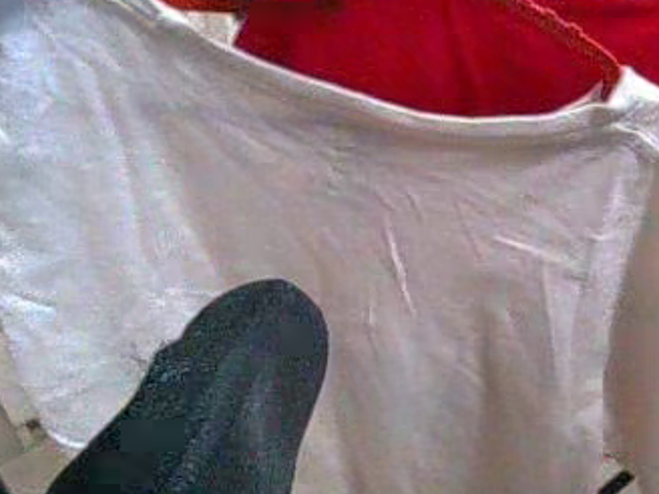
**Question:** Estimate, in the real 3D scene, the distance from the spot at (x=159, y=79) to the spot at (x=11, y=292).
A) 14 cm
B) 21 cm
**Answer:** A

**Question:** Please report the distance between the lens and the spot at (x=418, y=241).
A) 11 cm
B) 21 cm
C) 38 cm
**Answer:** C

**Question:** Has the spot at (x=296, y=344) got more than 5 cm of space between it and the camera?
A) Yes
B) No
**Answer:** A

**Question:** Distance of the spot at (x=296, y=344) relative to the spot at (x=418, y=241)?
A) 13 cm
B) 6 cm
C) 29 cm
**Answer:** C

